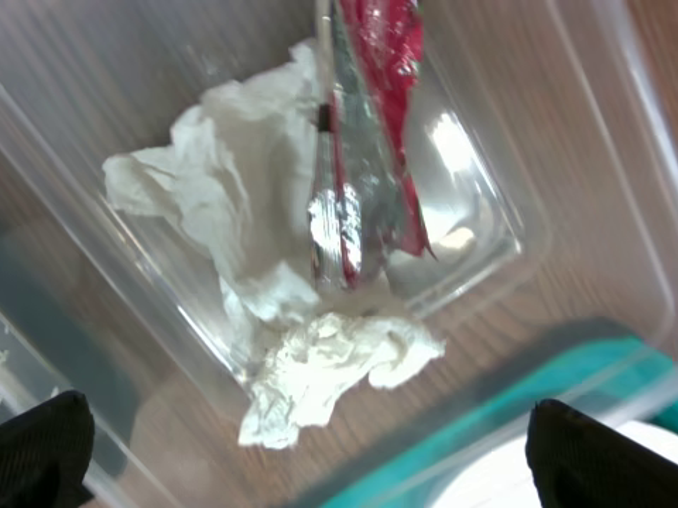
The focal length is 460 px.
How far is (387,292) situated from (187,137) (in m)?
0.096

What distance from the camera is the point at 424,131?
212 mm

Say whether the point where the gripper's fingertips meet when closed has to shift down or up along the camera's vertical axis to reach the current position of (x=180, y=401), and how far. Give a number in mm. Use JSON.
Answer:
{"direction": "down", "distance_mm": 46}

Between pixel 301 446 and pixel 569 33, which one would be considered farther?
pixel 301 446

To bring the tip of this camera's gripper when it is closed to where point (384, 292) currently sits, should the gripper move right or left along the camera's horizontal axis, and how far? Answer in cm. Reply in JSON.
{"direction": "right", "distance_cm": 2.5}

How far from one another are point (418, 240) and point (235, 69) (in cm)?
10.8

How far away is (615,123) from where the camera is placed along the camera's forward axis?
225 mm

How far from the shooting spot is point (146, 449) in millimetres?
249

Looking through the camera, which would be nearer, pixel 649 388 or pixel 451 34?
pixel 451 34

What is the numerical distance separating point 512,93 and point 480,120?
18 millimetres

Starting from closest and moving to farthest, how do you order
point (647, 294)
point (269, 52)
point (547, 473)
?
point (547, 473)
point (269, 52)
point (647, 294)

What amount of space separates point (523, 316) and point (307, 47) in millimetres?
174

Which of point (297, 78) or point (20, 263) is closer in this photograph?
point (297, 78)

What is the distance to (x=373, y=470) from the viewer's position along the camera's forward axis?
0.876ft

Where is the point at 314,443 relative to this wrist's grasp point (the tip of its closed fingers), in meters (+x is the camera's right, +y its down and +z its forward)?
(-0.008, 0.073, 0.163)

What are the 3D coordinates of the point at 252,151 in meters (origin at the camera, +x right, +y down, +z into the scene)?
(-0.030, -0.036, 0.159)

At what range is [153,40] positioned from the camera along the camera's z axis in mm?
190

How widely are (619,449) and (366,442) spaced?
0.204 metres

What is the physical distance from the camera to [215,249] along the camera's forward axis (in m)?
0.164

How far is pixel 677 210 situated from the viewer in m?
0.241

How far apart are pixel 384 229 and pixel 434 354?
0.166 ft

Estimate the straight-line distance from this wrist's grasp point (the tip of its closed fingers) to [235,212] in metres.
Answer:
0.088

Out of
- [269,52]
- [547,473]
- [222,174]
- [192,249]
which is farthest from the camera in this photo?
[192,249]

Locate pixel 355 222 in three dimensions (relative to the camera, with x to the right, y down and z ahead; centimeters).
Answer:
(0.6, -1.2, 16.9)

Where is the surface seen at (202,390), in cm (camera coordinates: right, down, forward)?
(-7.3, 7.3, 24.1)

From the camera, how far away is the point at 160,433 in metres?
0.247

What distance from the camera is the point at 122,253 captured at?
0.215m
